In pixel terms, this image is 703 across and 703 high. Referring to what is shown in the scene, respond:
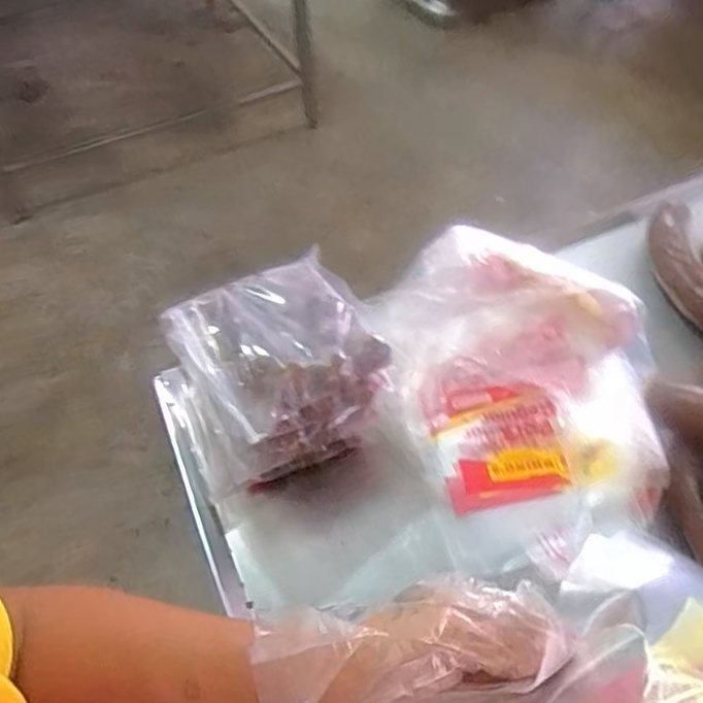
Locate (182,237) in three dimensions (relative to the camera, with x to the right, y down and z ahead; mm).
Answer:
(-548, -370, 2094)

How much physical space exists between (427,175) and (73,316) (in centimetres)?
125.2

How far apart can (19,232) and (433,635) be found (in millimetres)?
2144

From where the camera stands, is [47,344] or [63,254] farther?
[63,254]

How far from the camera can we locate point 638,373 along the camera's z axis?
0.562 m

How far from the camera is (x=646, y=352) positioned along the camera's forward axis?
0.573 m

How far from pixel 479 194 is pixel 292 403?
1.895m

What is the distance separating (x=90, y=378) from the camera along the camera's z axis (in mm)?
1665

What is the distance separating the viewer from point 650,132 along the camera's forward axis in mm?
2213

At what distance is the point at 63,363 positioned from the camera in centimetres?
182.3

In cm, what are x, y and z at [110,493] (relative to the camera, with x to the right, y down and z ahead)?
(-55.6, 32.8, 148.8)

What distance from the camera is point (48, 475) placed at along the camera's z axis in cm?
150.7

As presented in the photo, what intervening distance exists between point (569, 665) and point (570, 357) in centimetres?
32.7

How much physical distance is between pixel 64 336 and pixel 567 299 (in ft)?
5.352

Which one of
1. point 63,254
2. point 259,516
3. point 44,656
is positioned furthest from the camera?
point 63,254

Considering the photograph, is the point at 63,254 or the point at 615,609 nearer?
the point at 615,609

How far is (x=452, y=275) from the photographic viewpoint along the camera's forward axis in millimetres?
579

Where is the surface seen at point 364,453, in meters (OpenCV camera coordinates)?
(0.011, 0.089, 0.563)

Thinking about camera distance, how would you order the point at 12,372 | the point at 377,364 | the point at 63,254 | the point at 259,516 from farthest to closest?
the point at 63,254, the point at 12,372, the point at 259,516, the point at 377,364

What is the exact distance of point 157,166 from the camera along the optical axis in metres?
2.290

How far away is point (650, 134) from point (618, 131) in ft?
0.343

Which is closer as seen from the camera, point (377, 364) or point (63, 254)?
point (377, 364)

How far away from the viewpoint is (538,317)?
1.903ft
